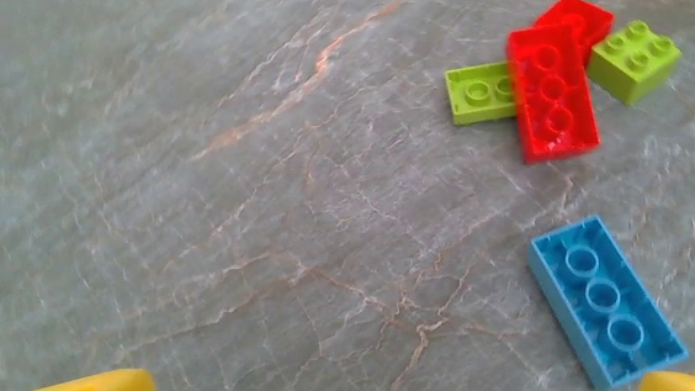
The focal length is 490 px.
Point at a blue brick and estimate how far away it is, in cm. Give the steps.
Position in the image: (622, 339)
Edge pixels: (560, 325), (639, 282)
Apparent size = √((639 - 560)² + (325 - 282)²) = 90 px
Actual size ≈ 3.5 cm
Distance from the camera = focal length · actual size / apparent size = 490 · 3.5 / 90 = 19.1 cm
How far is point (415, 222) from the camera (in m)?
0.242
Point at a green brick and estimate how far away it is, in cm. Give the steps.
Position in the image: (634, 59)
Edge pixels: (612, 33), (652, 89)
Apparent size = √((652 - 612)² + (89 - 33)²) = 69 px
Actual size ≈ 3.7 cm
Distance from the camera = focal length · actual size / apparent size = 490 · 3.7 / 69 = 26.3 cm
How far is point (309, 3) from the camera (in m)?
0.336
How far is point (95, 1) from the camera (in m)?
0.371
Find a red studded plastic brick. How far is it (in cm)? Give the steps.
Position in the image: (557, 123)
Edge pixels: (540, 27), (563, 155)
Apparent size = √((563 - 540)² + (155 - 27)²) = 130 px
Actual size ≈ 6.4 cm
Distance from the camera = focal length · actual size / apparent size = 490 · 6.4 / 130 = 24.1 cm
